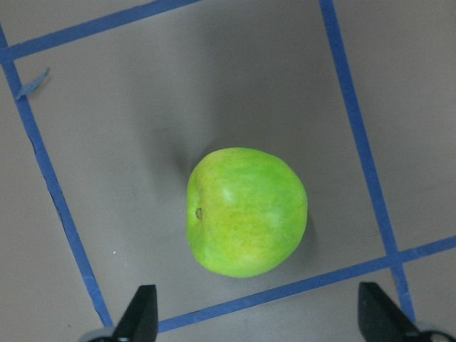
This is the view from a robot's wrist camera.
the green apple at column 247, row 199 left-right offset relative to the gripper (centimeters; positive means left): 0.3
camera-to-green apple at column 247, row 199 distance (centimeters): 18.2
